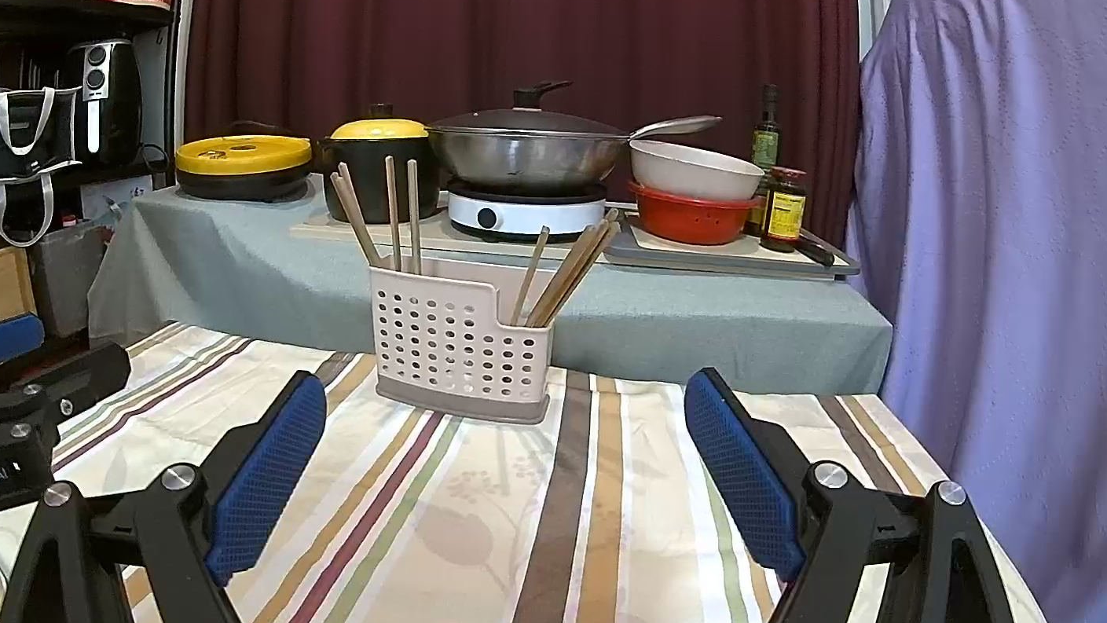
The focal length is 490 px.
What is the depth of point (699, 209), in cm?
66.6
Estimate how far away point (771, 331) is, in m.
0.56
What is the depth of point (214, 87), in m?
1.14
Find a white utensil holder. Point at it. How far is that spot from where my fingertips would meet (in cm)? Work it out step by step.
Where the fingertips would meet: at (510, 378), depth ≈ 12.9 cm
White utensil holder: at (447, 353), depth ≈ 47.0 cm
Forward = object depth - fingertip depth = 47.0 - 12.9 = 34.1 cm
Right of the fingertips ≈ -6.0 cm
Down from the fingertips ≈ 7.1 cm
Total distance = √(forward² + right² + down²) = √(34.1² + (-6.0)² + 7.1²) = 35.3 cm
